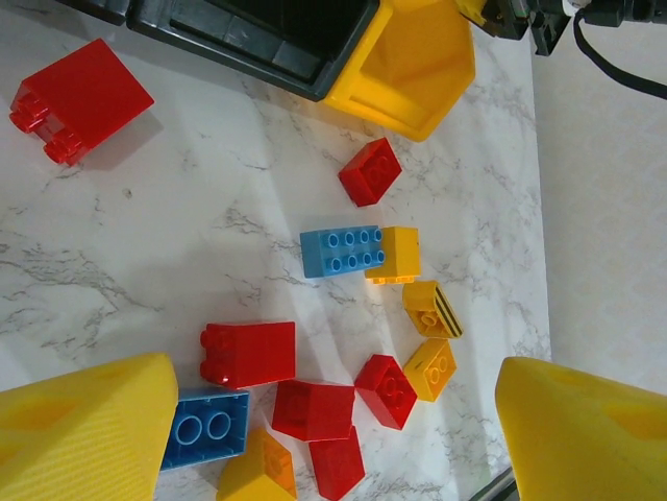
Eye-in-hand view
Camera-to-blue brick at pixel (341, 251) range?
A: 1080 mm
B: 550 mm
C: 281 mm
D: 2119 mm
C

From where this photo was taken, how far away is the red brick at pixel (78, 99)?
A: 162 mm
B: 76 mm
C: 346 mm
A

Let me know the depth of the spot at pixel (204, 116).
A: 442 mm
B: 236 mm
B

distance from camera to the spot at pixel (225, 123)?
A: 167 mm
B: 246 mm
B

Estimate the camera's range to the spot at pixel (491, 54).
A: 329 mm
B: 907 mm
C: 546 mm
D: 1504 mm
C

